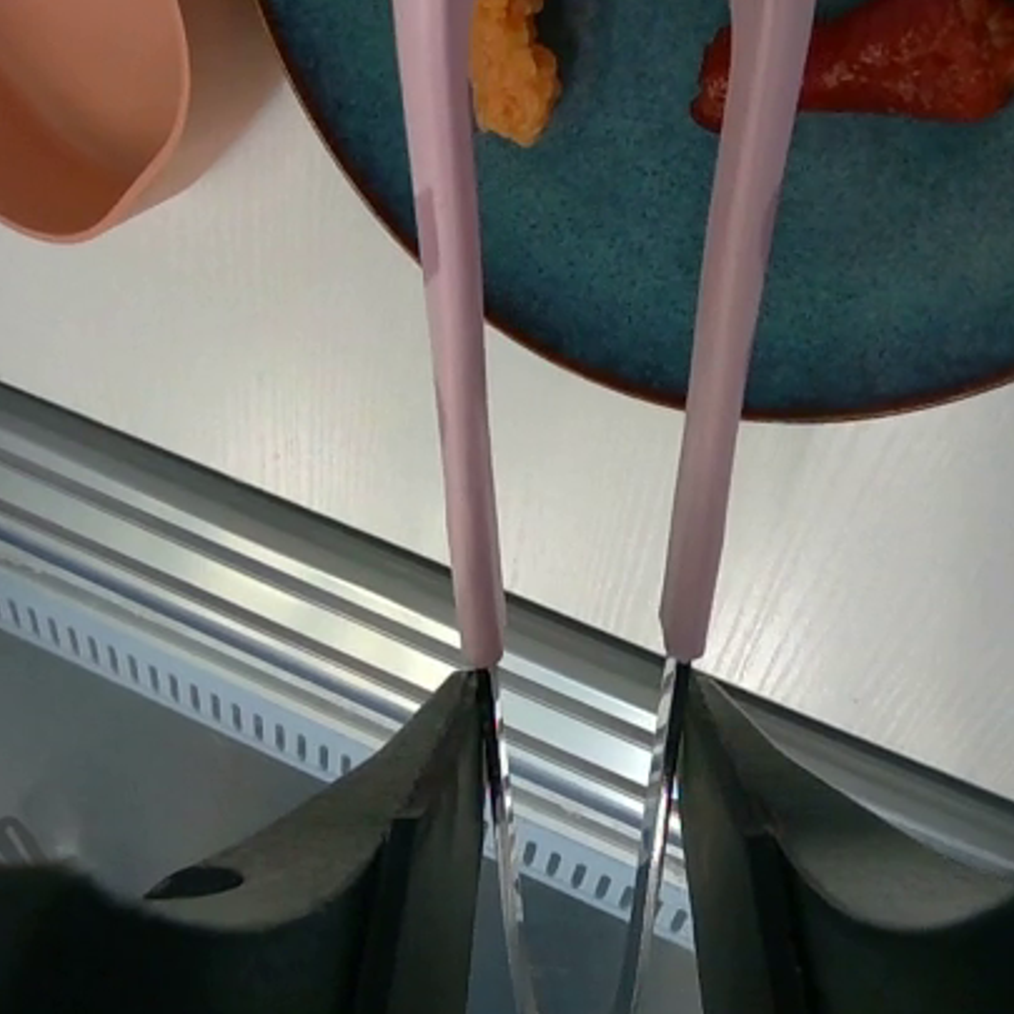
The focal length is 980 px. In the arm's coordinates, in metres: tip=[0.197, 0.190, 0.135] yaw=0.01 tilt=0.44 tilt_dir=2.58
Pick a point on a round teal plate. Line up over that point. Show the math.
Round teal plate: at (910, 249)
Where the gripper would land: (744, 403)
Error right in the picture ≈ 0.028 m
Error up in the picture ≈ 0.036 m
Picture right, in the arm's axes = (cos(yaw), sin(yaw)) = (cos(0.01), sin(0.01)) = (1.000, 0.010)
Picture up, in the arm's axes = (-sin(yaw), cos(yaw)) = (-0.010, 1.000)
Move = error right · picture right + error up · picture up = 0.028 · (1.000, 0.010) + 0.036 · (-0.010, 1.000) = (0.028, 0.036) m
New position = tip + move = (0.197, 0.190) + (0.028, 0.036) = (0.225, 0.226) m
Distance to move = √(0.028² + 0.036²) = 0.046 m
Lined up to begin with (within 0.02 m)? 0.046 ≥ 0.02, so no
